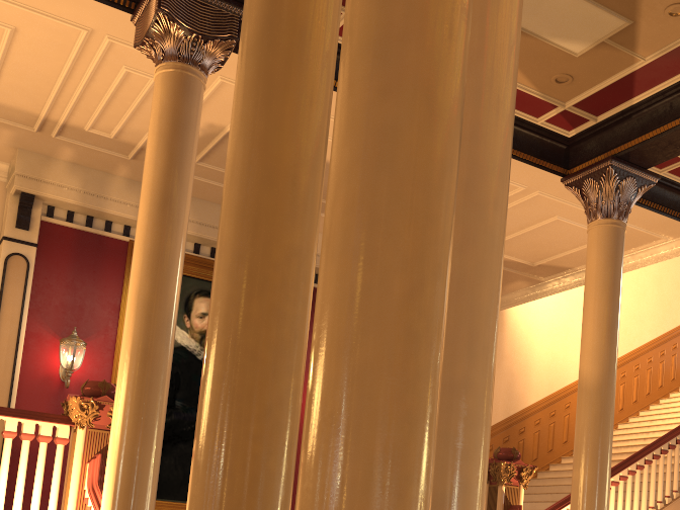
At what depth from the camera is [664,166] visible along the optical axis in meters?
9.23

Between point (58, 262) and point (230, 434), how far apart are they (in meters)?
8.57

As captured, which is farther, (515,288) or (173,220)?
(515,288)

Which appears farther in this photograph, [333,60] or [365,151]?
[333,60]

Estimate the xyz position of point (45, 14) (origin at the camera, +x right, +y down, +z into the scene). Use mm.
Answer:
(-2464, -1922, 7988)

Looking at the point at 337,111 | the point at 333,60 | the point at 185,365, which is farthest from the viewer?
the point at 185,365

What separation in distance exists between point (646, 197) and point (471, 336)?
6.72 metres

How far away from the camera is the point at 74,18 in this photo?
8.03 metres

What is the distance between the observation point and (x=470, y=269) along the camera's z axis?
3.41 metres

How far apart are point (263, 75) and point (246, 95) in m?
0.09

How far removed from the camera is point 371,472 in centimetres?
206

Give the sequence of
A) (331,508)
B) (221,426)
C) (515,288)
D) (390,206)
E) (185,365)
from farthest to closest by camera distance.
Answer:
(515,288) → (185,365) → (221,426) → (390,206) → (331,508)

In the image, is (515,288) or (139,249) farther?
(515,288)

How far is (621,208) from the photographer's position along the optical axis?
8.55 meters

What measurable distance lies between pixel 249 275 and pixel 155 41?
4160mm

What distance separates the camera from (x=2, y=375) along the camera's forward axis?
33.0ft

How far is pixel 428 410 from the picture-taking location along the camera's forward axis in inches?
85.7

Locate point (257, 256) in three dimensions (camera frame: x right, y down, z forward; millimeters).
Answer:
(-275, 9, 2999)

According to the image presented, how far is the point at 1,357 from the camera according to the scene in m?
10.1

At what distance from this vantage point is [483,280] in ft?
11.2

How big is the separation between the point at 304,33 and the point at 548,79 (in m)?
5.09

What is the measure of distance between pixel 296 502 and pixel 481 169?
1789mm

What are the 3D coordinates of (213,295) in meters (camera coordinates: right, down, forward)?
(-0.43, 0.14, 3.06)
